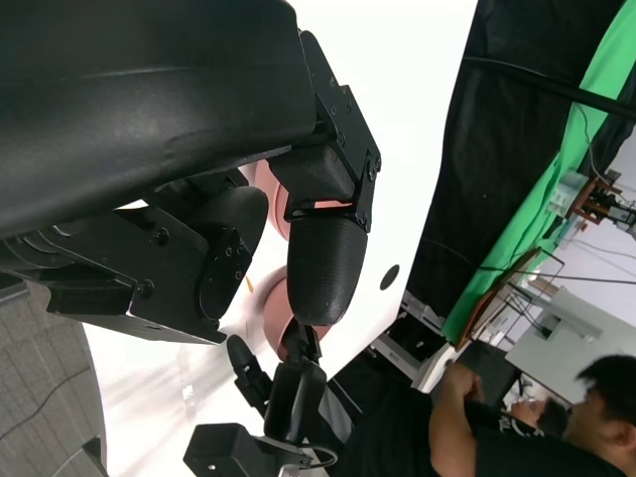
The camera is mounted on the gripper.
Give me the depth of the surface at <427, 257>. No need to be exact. 45 in.
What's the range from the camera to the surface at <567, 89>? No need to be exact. 29 in.
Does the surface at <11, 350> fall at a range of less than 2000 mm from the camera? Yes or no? Yes.
